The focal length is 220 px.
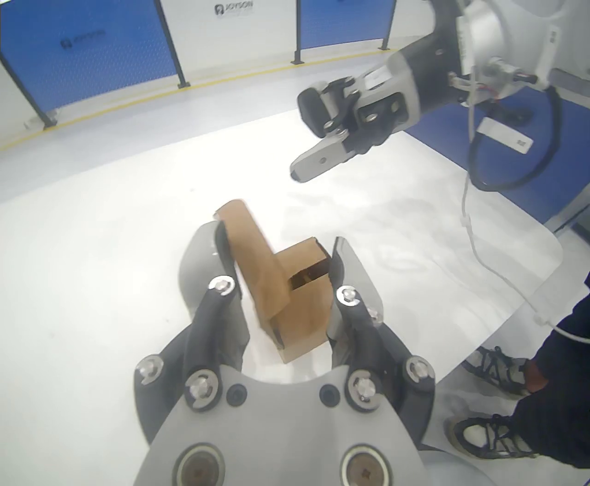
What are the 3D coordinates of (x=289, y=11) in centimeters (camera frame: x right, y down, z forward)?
(2.8, -263.5, 233.7)

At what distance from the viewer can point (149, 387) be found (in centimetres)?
6.5

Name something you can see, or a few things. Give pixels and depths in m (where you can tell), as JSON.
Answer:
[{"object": "cable", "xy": [479, 258]}, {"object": "carton", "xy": [298, 295], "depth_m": 0.154}]

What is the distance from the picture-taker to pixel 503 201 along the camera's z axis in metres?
0.36

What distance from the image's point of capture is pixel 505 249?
0.30 meters

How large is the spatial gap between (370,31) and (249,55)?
1693 millimetres

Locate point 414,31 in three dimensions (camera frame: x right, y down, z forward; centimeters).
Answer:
(186.7, -308.3, 295.5)

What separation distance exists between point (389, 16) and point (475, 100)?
4044 mm

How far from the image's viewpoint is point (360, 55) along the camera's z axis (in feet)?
9.67

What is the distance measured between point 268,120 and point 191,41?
2715 mm

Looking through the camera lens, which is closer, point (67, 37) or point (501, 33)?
point (501, 33)

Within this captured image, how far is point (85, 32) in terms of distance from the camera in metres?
1.75

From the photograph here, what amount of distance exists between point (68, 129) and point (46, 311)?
290.6cm

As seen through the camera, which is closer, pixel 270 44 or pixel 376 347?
pixel 376 347

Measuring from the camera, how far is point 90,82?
2087 mm

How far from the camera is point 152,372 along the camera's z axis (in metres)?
0.07

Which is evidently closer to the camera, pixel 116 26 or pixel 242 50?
pixel 116 26

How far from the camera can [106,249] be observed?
0.32 meters
